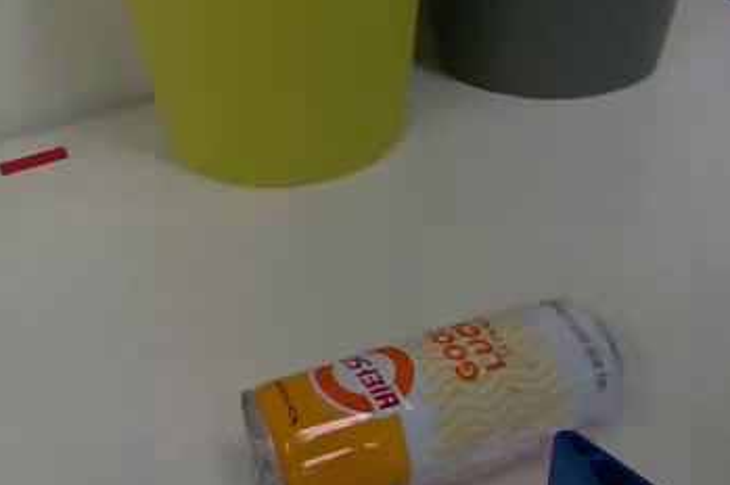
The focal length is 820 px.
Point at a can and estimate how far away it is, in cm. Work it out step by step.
Pixel: (452, 404)
Endpoints: (256, 467), (618, 348)
Span in the image = sqrt((618 - 256)**2 + (467 - 348)**2) = 381 px
Physical span ~ 13.8 cm
Distance from the camera = focal length * physical span / span in the image = 820 * 13.8 / 381 = 29.7 cm
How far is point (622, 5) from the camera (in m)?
0.502
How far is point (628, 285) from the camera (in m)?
0.385
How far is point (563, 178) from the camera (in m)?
0.464
